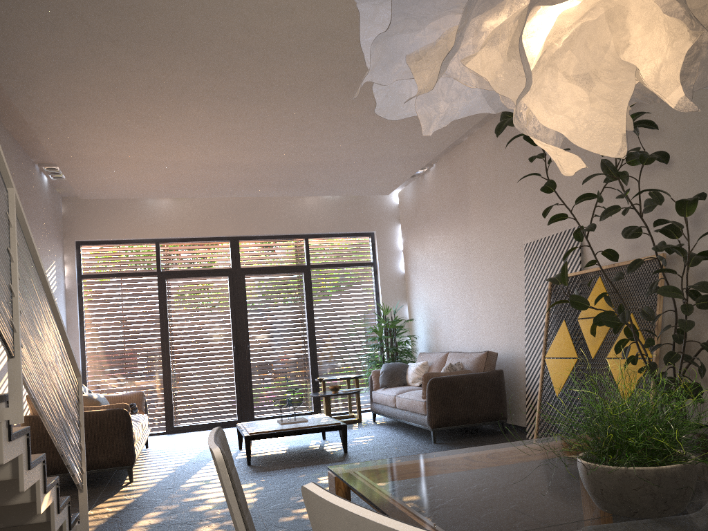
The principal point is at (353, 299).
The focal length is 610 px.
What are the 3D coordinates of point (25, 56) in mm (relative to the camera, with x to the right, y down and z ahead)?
(-2435, -1799, 4535)

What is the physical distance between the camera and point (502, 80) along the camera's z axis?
1237 mm

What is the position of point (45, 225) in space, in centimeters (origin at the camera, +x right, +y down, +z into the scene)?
(-387, -93, 770)

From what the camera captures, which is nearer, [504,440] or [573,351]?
[573,351]

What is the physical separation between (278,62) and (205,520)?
353 centimetres

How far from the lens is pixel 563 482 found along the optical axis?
1.58 m

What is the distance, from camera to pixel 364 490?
5.45ft

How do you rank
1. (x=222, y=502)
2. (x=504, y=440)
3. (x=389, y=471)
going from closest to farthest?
(x=389, y=471)
(x=222, y=502)
(x=504, y=440)

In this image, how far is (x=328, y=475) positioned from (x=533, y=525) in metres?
0.90

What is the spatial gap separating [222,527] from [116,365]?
5704 mm

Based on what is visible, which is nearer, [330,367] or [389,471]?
[389,471]

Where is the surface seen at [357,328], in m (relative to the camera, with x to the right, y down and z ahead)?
(0.06, 0.48, 9.97)

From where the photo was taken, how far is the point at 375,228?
10022 mm

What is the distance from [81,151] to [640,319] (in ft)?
19.0

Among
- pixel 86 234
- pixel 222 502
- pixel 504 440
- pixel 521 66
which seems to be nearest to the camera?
pixel 521 66

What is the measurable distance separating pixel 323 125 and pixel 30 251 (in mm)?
4095

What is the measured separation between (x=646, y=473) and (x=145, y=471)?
5.80 m

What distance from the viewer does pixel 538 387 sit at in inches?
241

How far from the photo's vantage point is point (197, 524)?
4067 millimetres

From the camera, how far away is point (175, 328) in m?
9.24

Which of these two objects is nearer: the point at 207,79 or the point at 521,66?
the point at 521,66

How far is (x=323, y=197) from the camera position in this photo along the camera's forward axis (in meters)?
9.85

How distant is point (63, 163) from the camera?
23.0 feet
